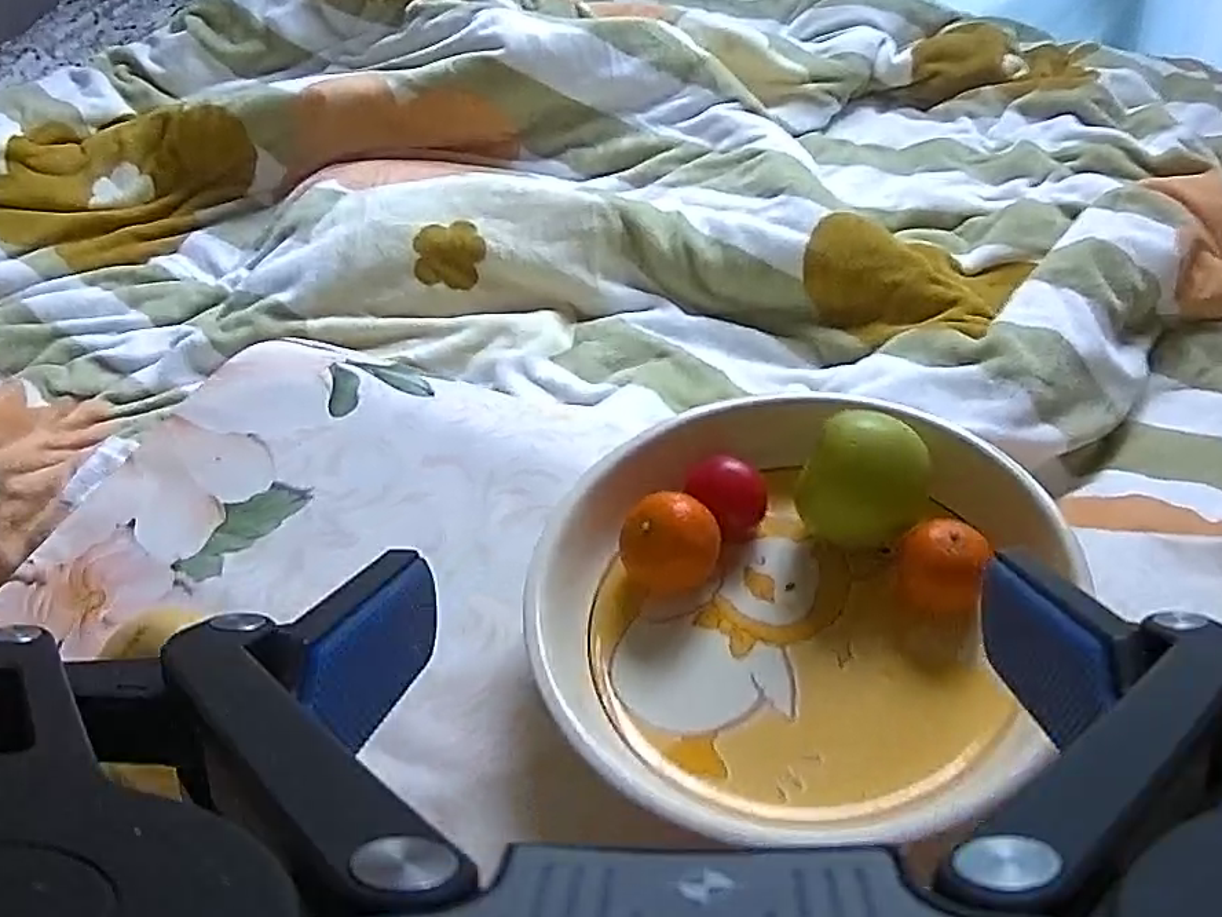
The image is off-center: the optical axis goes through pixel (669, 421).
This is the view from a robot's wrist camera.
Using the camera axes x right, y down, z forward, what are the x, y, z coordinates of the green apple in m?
(0.060, 0.056, 0.361)
